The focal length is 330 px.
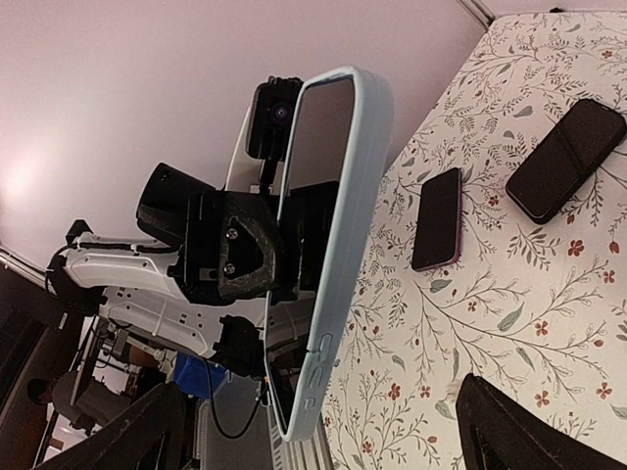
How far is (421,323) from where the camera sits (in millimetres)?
368

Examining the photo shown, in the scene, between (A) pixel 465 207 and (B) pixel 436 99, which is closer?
(A) pixel 465 207

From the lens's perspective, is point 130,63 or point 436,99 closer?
point 130,63

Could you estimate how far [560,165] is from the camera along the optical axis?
0.270 metres

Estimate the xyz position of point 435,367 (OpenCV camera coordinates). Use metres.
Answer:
(0.128, 0.142, 0.320)

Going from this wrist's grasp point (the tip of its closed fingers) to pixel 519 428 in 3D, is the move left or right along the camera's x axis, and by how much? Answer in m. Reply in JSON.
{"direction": "right", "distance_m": 0.048}

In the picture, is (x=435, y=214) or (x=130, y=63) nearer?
(x=435, y=214)

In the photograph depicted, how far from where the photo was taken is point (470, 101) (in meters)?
0.466

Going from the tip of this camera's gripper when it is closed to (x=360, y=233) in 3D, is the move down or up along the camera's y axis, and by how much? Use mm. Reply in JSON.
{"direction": "up", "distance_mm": 52}

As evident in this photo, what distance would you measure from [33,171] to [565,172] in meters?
0.885

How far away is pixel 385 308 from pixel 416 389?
13.1cm

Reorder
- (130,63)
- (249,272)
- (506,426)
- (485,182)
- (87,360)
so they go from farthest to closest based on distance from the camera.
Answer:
(87,360) → (130,63) → (485,182) → (249,272) → (506,426)

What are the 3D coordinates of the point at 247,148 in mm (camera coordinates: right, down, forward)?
(-44, -55, 207)

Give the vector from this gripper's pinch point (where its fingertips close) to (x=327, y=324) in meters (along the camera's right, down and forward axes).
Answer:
(0.003, -0.023, 0.010)

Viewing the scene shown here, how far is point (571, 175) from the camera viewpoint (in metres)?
0.255

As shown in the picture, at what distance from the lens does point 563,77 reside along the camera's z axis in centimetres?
30.9

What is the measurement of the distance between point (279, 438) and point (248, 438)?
12.6 centimetres

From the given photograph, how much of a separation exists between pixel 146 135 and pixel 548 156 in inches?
24.83

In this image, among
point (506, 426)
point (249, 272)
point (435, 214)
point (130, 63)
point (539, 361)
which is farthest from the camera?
point (130, 63)

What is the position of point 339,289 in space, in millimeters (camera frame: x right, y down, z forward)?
(7, 17, 101)

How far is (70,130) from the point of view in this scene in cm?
51.1

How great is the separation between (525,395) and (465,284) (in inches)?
5.64

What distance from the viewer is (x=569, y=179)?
0.256 meters

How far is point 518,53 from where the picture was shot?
399 mm

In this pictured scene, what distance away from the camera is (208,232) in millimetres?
208

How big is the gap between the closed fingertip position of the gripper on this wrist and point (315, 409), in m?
0.031

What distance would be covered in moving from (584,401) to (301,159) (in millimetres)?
266
